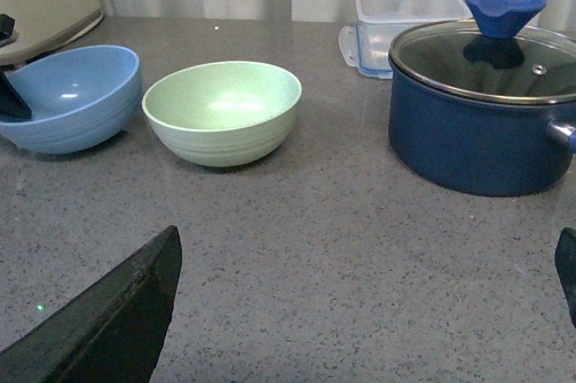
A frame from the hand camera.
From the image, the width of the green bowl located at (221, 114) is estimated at 12.1 cm.
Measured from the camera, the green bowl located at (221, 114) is 43.7 cm away.
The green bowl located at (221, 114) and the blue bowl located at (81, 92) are 15.1 cm apart.
